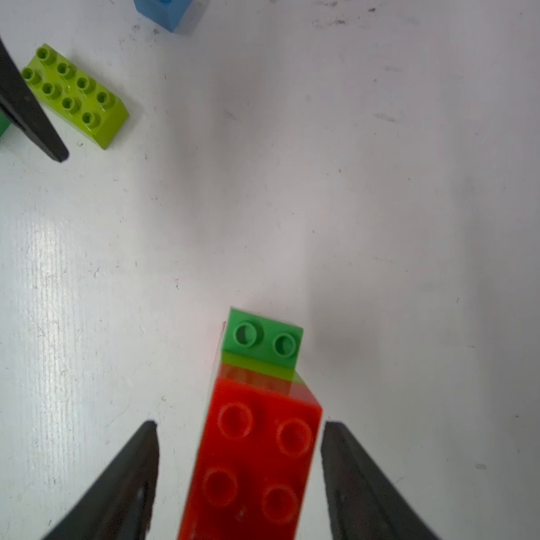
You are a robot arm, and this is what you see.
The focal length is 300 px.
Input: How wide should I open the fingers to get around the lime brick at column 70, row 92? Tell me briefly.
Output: 3.2 cm, roughly.
